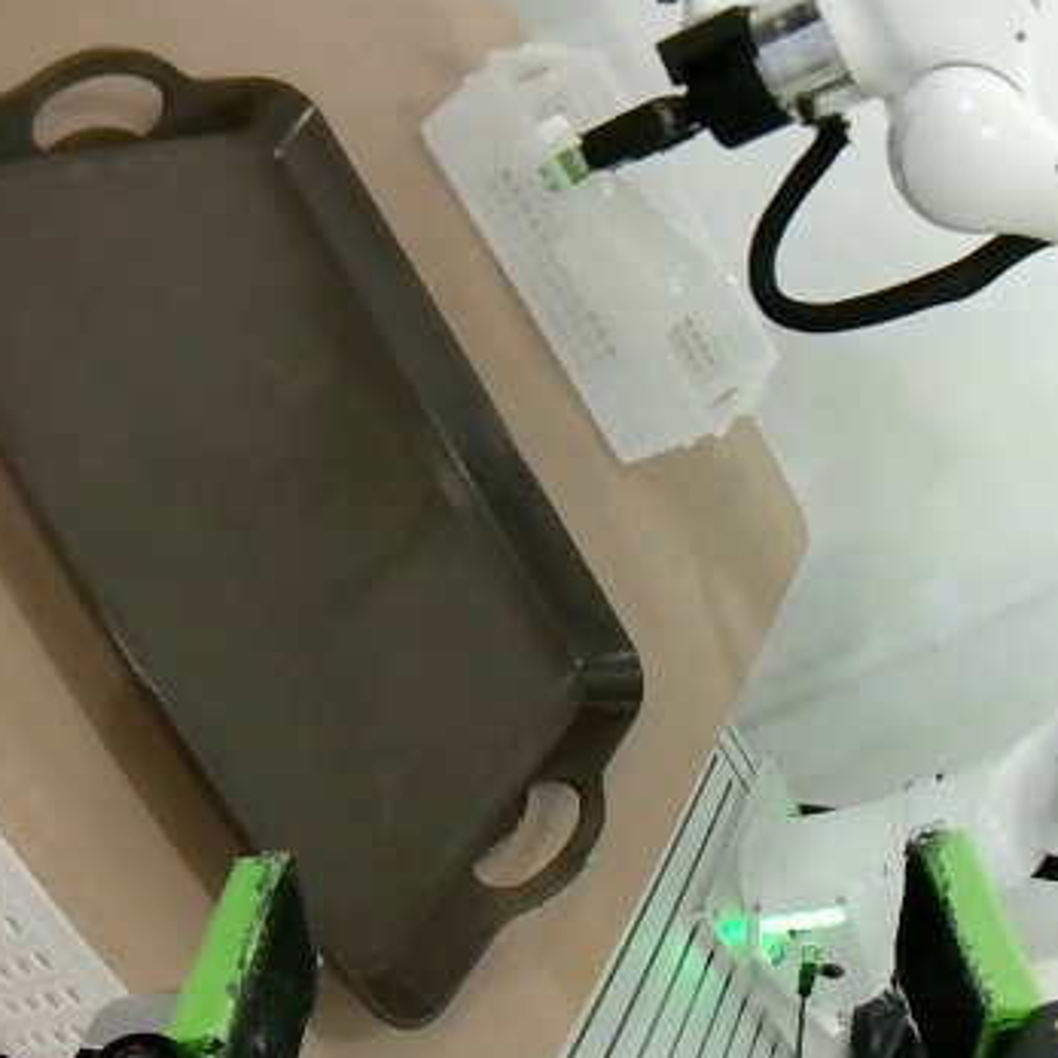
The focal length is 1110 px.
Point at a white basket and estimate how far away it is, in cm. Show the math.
Location: (650, 324)
Edges: (491, 60), (718, 433)
Size in the image = sqrt((718 - 491)^2 + (433 - 60)^2) = 437 px
Physical size ≈ 27.9 cm
Distance from the camera = focal length * physical size / size in the image = 1110 * 27.9 / 437 = 70.9 cm
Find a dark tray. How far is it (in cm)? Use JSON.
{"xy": [245, 425], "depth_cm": 46.1}
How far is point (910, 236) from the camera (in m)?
1.34
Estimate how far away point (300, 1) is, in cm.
64.0
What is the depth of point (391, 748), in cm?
46.1
